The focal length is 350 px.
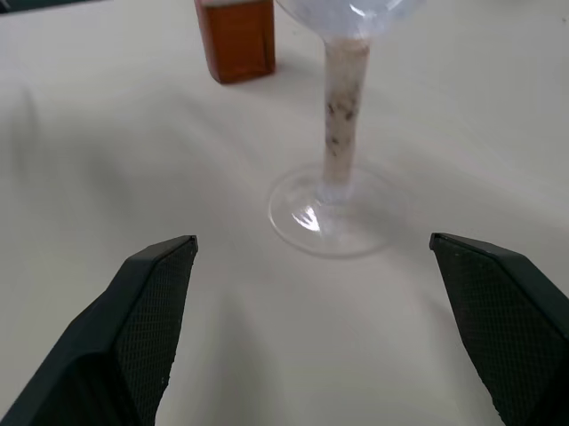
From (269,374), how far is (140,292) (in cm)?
6.4

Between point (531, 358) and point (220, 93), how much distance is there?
27.4 centimetres

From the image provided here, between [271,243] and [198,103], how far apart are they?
16.2cm

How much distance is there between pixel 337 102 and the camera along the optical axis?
12.7cm

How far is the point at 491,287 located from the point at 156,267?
0.072 meters

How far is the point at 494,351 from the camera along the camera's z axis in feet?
0.238

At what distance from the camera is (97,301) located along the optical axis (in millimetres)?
64

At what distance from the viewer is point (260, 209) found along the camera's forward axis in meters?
0.181

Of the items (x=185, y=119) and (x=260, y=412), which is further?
(x=185, y=119)

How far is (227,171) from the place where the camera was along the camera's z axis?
0.206 metres

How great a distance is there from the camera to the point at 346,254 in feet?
0.511

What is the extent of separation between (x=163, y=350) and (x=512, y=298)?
0.072m

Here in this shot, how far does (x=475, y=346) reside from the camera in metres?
0.079

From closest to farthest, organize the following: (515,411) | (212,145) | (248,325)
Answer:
(515,411), (248,325), (212,145)

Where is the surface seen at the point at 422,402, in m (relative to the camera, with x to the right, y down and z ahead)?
(0.037, 0.049, 0.089)

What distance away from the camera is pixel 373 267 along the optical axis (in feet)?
0.489

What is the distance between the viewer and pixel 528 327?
2.51 inches

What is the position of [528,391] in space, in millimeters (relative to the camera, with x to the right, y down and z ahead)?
(46, 33, 64)

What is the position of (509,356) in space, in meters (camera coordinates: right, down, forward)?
(0.046, 0.029, 0.068)

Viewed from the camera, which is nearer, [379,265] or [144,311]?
[144,311]

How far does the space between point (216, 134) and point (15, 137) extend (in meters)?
0.149

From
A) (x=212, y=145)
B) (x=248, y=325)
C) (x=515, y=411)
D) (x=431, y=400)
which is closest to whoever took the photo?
(x=515, y=411)
